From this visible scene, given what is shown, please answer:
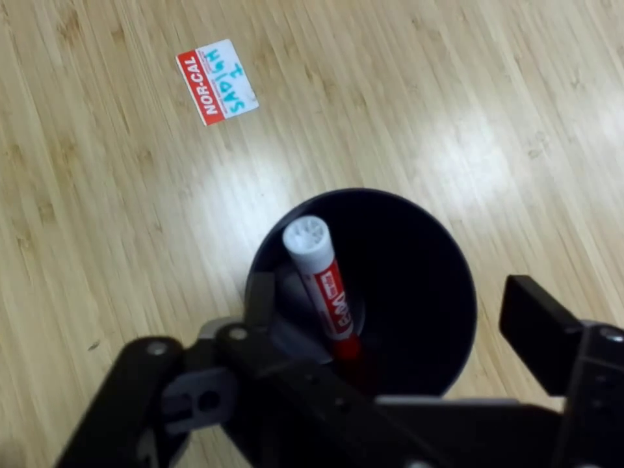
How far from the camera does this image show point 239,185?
29.5 centimetres

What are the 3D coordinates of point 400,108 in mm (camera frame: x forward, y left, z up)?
(320, -59, 84)

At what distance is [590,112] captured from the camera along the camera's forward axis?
13.35 inches

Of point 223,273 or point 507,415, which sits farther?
point 223,273

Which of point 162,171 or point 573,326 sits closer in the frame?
point 573,326

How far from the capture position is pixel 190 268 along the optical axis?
0.927 ft

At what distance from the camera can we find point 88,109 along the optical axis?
0.289 metres

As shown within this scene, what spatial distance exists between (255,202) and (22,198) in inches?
5.31

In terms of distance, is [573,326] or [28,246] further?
[28,246]

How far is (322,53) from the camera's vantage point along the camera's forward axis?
1.046ft

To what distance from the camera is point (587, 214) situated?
32.5cm

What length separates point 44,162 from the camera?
280 mm

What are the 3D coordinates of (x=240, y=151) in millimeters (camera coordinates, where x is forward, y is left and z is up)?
(299, 45, 52)

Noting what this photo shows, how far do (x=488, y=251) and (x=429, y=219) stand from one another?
0.478 ft

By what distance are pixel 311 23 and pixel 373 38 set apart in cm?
4.3

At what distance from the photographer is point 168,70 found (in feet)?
0.985

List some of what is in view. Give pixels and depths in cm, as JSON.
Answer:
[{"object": "flat red-white sticker", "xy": [217, 82], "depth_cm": 30.4}, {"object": "orange marker", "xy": [326, 286], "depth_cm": 20.6}]

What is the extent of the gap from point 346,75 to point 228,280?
0.156 meters
